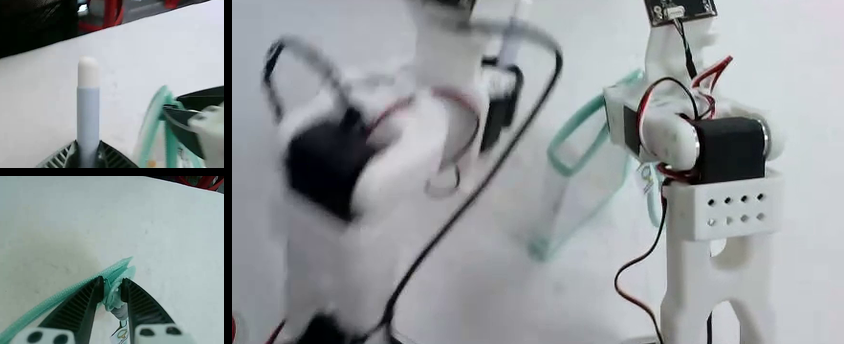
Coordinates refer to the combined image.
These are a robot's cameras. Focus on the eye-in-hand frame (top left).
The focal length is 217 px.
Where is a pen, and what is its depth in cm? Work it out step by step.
Position in the image: (87, 109)
Opposite edges: (76, 140), (99, 140)
Span in pixels = 99 - 76 = 23 px
True span ≈ 1.4 cm
Depth = focal length × true span / span in pixels = 217 × 1.4 / 23 = 13.2 cm
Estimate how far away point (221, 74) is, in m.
0.505
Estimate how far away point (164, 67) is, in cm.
50.4
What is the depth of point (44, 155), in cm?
38.4
